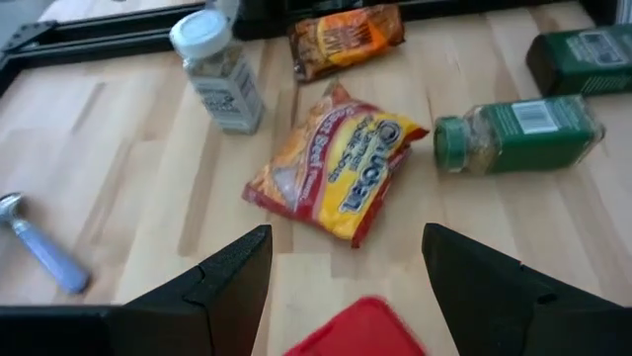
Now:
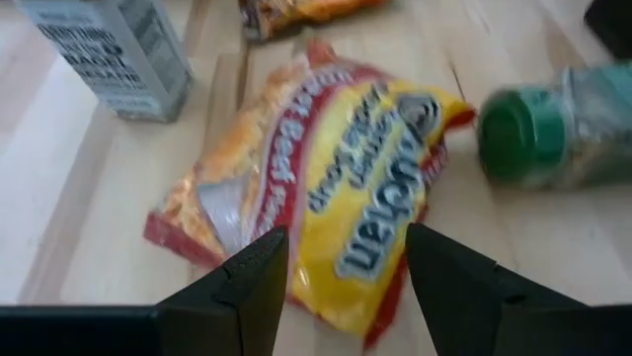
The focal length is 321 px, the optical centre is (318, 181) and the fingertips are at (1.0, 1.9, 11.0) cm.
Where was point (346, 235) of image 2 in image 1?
[345, 193]
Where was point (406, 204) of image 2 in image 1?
[377, 178]
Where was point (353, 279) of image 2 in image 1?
[347, 213]
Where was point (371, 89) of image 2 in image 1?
[363, 119]
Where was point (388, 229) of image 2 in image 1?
[366, 190]
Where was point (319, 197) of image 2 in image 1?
[333, 175]
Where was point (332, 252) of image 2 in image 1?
[338, 201]
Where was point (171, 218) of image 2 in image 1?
[257, 186]
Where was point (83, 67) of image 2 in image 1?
[210, 106]
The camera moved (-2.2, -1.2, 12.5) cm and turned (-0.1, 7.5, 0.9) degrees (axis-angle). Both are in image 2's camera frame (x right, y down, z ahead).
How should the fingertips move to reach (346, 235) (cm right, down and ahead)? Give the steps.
Same point in image 1: (345, 193)
Lens distortion: small
Without the rotation = (345, 193) rotated by (0.1, -7.5, -0.9) degrees = (303, 192)
Parallax in x = 303 - 346 = -43 px
Pixels from centre = 303 - 318 = -15 px
Depth = (focal length * move right - pixels from centre * move ahead) / parallax = (321 * (-2.2) - (-15) * 12.5) / (-43) = (-706.2 - (-187.5)) / (-43) = -518.7 / (-43) = 12.1 cm
Right of the camera = (x - centre x) * depth / focal length = (346 - 318) * 12.1 / 321 = 1.1 cm
Down from the camera = (y - centre y) * depth / focal length = (235 - 181) * 12.1 / 321 = 2.0 cm
From the fingertips = (right, down, depth) - fingertips = (1.1, 2.0, 12.1) - (1.0, 1.9, 11.0) = (0.1, 0.1, 1.1) cm
If I closed now, would that point be between the fingertips? maybe
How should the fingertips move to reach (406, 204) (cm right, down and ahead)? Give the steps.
Same point in image 1: (377, 178)
Lens distortion: small
Without the rotation = (377, 178) rotated by (0.1, -7.5, -0.9) degrees = (334, 177)
Parallax in x = 334 - 406 = -72 px
Pixels from centre = 334 - 318 = 16 px
Depth = (focal length * move right - pixels from centre * move ahead) / parallax = (321 * (-2.2) - 16 * 12.5) / (-72) = (-706.2 - 200) / (-72) = -906.2 / (-72) = 12.6 cm
Right of the camera = (x - centre x) * depth / focal length = (406 - 318) * 12.6 / 321 = 3.5 cm
Down from the camera = (y - centre y) * depth / focal length = (204 - 181) * 12.6 / 321 = 0.9 cm
From the fingertips = (right, down, depth) - fingertips = (3.5, 0.9, 12.6) - (1.0, 1.9, 11.0) = (2.5, -1.0, 1.6) cm
If I closed now, would that point be between the fingertips? no
